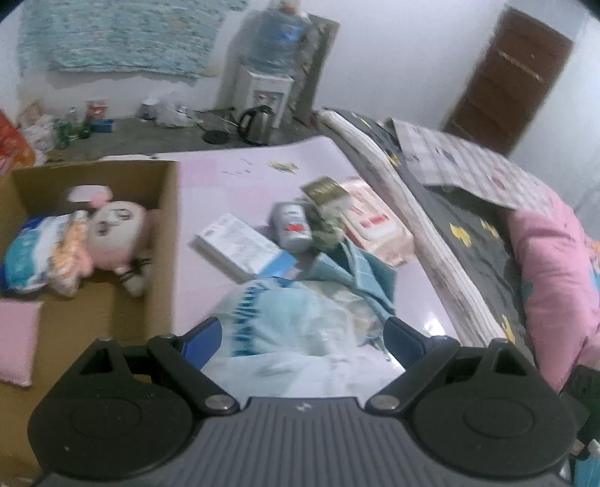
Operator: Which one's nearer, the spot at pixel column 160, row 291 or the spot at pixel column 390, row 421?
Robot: the spot at pixel column 390, row 421
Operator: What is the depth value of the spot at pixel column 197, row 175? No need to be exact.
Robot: ~19 inches
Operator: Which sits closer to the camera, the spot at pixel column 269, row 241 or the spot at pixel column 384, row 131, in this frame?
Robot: the spot at pixel column 269, row 241
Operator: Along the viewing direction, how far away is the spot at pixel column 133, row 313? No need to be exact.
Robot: ~11 inches
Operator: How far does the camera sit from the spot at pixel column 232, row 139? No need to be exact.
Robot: ~56 inches
